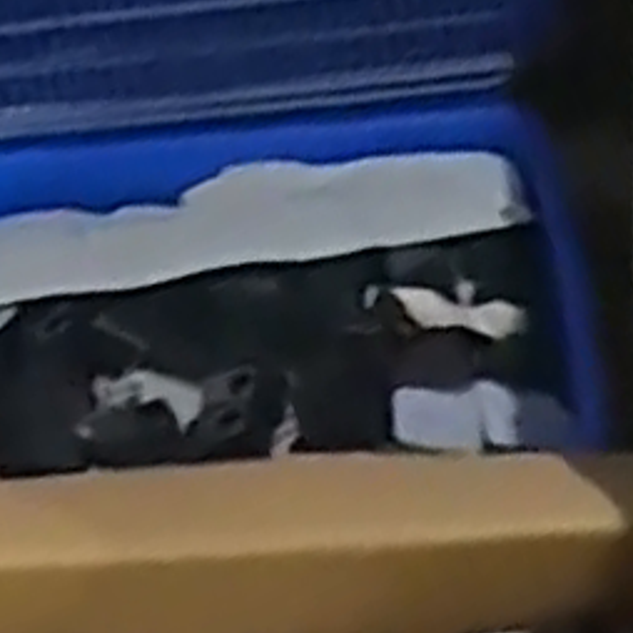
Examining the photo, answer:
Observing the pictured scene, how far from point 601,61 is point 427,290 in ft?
0.889

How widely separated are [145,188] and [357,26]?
245 mm

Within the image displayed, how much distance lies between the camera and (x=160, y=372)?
1179 mm

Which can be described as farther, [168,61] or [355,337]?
[168,61]

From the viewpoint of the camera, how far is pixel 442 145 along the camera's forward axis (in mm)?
1358

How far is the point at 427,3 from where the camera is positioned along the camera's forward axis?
1306mm

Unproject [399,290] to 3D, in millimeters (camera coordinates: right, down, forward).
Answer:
(64, -20, 1191)

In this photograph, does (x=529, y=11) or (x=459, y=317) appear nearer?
(x=459, y=317)

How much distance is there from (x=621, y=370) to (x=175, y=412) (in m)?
0.334

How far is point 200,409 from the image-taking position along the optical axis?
3.749 feet

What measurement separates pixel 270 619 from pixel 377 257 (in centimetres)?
50.3

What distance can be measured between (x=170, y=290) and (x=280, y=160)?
0.660 feet

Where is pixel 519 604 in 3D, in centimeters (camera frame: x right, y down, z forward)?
(10.0, 14.2, 76.1)

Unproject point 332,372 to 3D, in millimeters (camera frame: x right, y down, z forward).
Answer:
(12, 42, 1154)

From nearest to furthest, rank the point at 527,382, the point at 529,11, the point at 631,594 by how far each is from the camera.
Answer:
the point at 631,594 < the point at 527,382 < the point at 529,11

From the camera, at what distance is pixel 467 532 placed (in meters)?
0.751

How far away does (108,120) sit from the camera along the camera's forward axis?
1.381 metres

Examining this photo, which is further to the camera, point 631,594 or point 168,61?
point 168,61

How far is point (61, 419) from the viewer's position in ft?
3.908

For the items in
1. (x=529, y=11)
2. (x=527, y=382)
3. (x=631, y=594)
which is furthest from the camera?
(x=529, y=11)

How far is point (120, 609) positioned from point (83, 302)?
1.569ft

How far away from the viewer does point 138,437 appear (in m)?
1.139

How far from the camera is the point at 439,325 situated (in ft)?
3.850
